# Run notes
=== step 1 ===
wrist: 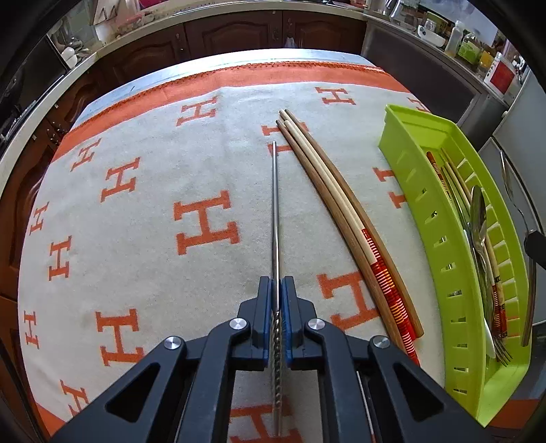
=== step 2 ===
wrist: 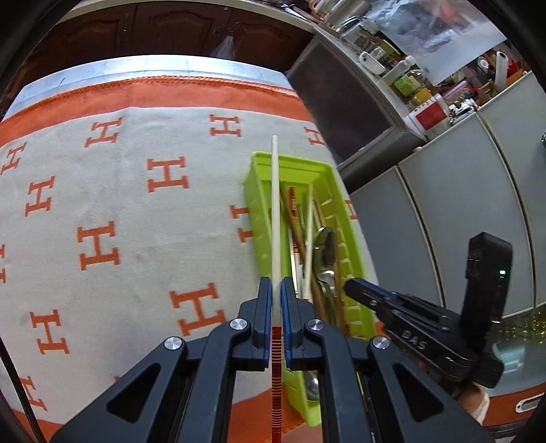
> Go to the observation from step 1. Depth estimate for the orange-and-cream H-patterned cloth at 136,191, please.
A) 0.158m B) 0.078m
A
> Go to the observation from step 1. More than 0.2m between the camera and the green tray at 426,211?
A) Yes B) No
B
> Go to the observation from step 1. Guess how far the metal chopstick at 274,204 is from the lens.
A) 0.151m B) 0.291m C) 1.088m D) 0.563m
A
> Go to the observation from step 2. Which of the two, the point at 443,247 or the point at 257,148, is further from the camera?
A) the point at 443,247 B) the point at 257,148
A
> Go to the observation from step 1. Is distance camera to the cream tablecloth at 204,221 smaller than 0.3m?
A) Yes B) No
A
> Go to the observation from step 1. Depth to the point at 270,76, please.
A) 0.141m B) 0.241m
B
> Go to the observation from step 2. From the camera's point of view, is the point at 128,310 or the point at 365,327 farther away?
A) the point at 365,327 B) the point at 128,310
A
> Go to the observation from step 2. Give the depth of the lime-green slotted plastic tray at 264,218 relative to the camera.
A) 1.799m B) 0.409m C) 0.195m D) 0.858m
C
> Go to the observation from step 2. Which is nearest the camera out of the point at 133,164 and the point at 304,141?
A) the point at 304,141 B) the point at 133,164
B
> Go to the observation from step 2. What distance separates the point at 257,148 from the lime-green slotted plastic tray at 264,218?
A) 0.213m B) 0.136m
B
